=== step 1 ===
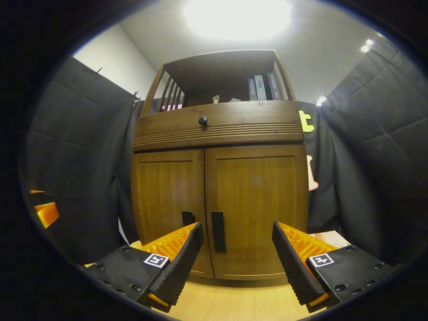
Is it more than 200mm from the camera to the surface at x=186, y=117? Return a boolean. true
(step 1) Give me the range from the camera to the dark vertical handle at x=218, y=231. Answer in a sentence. The distance from the camera to the dark vertical handle at x=218, y=231 comes out to 328mm.
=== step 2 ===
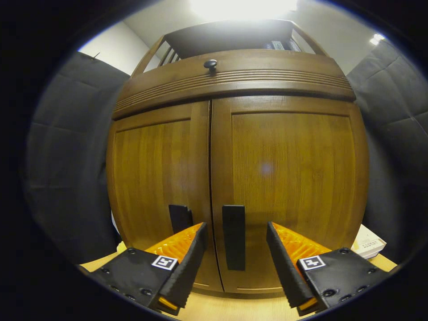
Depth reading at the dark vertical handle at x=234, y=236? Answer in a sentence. The dark vertical handle at x=234, y=236 has a depth from the camera of 176mm.
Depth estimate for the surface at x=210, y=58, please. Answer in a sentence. In camera coordinates, the surface at x=210, y=58 has a depth of 234mm.
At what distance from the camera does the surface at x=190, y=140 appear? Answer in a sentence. The surface at x=190, y=140 sits 225mm from the camera.
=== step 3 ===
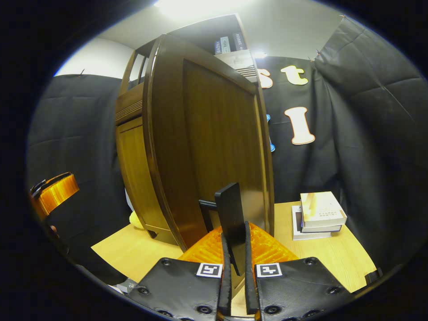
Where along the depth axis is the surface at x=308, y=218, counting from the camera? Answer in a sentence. The distance from the camera to the surface at x=308, y=218 is 401mm.
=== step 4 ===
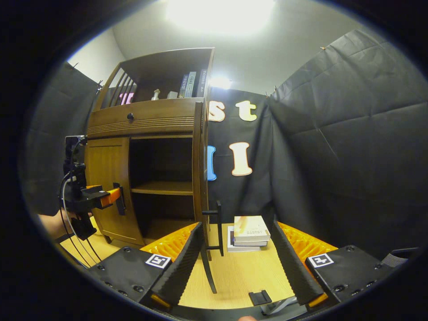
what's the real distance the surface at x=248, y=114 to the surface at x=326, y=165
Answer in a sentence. The 3D distance between the surface at x=248, y=114 and the surface at x=326, y=165 comes to 951mm.
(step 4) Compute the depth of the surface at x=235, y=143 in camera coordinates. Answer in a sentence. The surface at x=235, y=143 appears at a camera distance of 1217mm.
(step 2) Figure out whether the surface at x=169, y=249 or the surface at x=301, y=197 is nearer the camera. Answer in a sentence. From the camera's viewpoint, the closer of the surface at x=301, y=197 and the surface at x=169, y=249 is the surface at x=169, y=249.
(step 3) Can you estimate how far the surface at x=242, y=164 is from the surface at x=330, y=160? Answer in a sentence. The segment joining the surface at x=330, y=160 and the surface at x=242, y=164 has a length of 938mm.
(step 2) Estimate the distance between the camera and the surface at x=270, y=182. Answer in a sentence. The depth of the surface at x=270, y=182 is 188mm.
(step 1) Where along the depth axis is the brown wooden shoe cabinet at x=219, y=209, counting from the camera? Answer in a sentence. From where the picture was taken, the brown wooden shoe cabinet at x=219, y=209 is about 353mm away.
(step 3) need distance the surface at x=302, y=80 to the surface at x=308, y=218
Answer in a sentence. The distance separating the surface at x=302, y=80 and the surface at x=308, y=218 is roughly 1164mm.
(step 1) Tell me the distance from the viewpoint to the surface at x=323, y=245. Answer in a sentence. Relative to the camera, the surface at x=323, y=245 sits at a depth of 66mm.
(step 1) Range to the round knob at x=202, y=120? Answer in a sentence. The camera depth at the round knob at x=202, y=120 is 385mm.
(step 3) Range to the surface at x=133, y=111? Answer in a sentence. The camera depth at the surface at x=133, y=111 is 426mm.
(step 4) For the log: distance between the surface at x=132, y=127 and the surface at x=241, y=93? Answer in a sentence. A string stretched from the surface at x=132, y=127 to the surface at x=241, y=93 would measure 1270mm.
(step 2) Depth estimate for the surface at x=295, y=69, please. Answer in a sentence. The surface at x=295, y=69 has a depth from the camera of 185mm.
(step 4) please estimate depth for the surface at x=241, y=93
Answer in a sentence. The photo places the surface at x=241, y=93 at a depth of 1372mm.
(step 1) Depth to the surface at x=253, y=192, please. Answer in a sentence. Looking through the camera, the surface at x=253, y=192 is about 338mm away.
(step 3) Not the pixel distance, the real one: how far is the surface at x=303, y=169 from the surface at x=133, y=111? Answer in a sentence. The straight-line distance between the surface at x=303, y=169 and the surface at x=133, y=111 is 1086mm.
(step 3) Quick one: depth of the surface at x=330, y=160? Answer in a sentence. The z-distance from the camera to the surface at x=330, y=160 is 774mm.
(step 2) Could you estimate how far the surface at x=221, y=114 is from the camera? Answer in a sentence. Seen from the camera, the surface at x=221, y=114 lies at a depth of 214mm.
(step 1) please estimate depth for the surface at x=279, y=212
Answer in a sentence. Seen from the camera, the surface at x=279, y=212 lies at a depth of 311mm.
